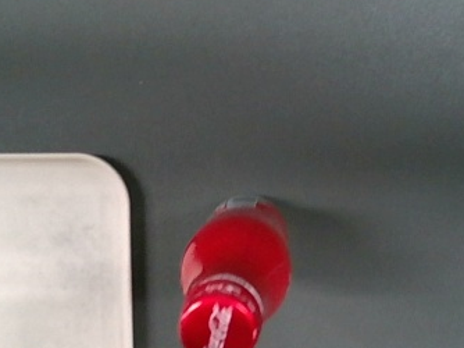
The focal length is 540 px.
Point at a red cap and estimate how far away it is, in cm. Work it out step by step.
Location: (220, 322)
Endpoints: (179, 321), (261, 321)
Apparent size = 261 − 179 = 82 px
Real size ≈ 2.7 cm
Distance from the camera = focal length × real size / apparent size = 540 × 2.7 / 82 = 17.8 cm
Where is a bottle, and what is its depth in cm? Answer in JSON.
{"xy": [235, 262], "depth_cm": 20.6}
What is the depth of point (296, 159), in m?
0.342
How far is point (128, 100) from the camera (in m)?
0.345
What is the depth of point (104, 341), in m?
0.355
